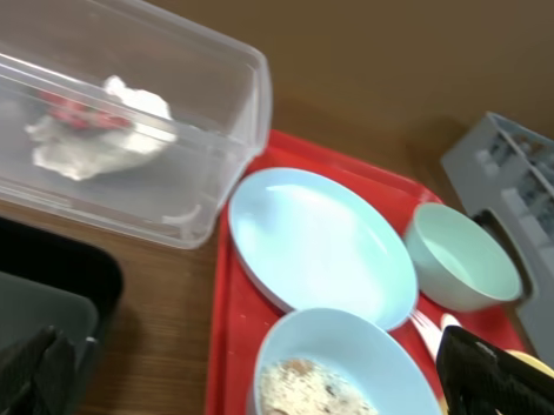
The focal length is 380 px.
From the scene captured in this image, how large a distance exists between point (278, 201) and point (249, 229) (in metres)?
0.060

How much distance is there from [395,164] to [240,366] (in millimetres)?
428

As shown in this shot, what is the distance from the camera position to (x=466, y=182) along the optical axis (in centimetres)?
59.3

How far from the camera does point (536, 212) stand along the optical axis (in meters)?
0.469

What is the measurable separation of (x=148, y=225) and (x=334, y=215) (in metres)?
0.201

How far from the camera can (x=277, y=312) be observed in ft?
0.959

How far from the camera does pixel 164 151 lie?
0.790 ft

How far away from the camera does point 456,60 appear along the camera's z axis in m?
0.607

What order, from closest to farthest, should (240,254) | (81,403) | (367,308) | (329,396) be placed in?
(81,403) → (329,396) → (240,254) → (367,308)

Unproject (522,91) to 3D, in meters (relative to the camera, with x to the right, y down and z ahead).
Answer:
(0.408, -0.194, 0.653)

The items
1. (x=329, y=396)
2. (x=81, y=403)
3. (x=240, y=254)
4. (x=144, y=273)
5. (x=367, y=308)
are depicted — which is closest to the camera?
(x=81, y=403)

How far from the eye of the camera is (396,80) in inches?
24.43

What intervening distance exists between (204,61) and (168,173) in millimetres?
165

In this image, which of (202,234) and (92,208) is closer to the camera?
(92,208)

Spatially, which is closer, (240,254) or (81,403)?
(81,403)

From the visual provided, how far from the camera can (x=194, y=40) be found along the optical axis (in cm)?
35.5

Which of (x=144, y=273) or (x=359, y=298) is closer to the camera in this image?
(x=144, y=273)

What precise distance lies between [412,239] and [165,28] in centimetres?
30.8

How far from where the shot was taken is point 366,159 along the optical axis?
55.1 cm

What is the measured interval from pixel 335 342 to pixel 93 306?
0.164 m

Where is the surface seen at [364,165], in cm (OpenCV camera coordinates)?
(11.2, -5.5, 49.9)

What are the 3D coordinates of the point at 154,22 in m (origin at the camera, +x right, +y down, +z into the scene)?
(-0.113, -0.170, 0.344)

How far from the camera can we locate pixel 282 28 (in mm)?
552
